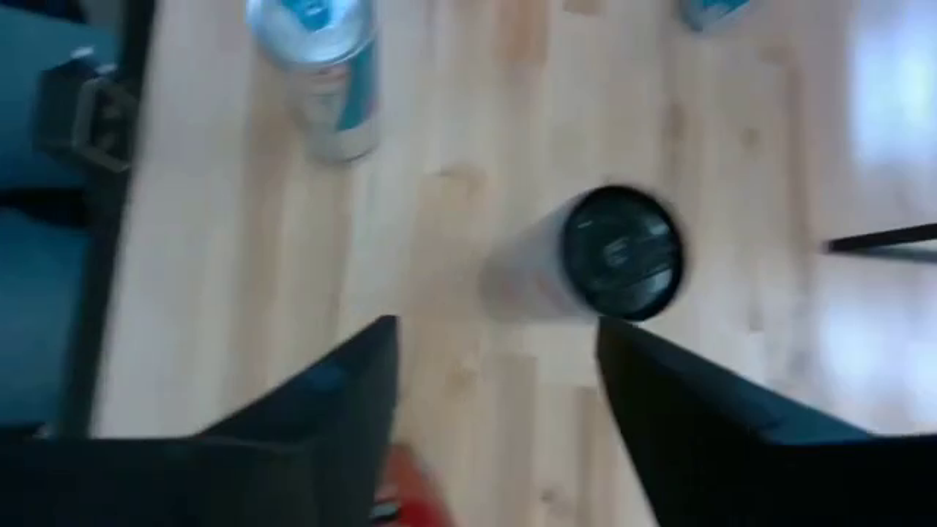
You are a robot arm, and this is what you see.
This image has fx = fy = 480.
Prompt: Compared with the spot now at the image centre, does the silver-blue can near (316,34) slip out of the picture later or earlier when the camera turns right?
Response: earlier

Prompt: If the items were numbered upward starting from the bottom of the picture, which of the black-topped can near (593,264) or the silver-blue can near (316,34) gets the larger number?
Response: the silver-blue can

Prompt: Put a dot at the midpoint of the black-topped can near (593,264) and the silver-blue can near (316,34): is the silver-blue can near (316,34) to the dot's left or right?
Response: left

